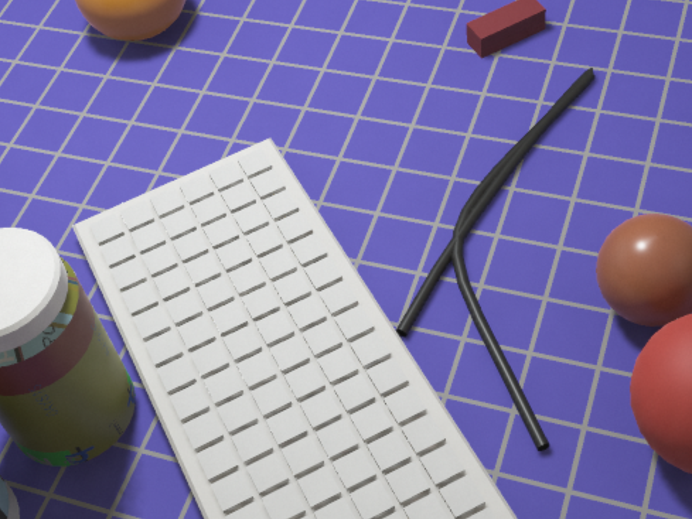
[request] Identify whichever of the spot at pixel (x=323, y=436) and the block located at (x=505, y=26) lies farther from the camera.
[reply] That would be the block located at (x=505, y=26).
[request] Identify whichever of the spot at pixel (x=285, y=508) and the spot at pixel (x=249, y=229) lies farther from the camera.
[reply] That would be the spot at pixel (x=249, y=229).
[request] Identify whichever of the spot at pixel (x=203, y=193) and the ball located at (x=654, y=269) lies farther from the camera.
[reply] That would be the spot at pixel (x=203, y=193).
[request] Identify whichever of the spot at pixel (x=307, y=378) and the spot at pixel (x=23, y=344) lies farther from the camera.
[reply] That would be the spot at pixel (x=307, y=378).
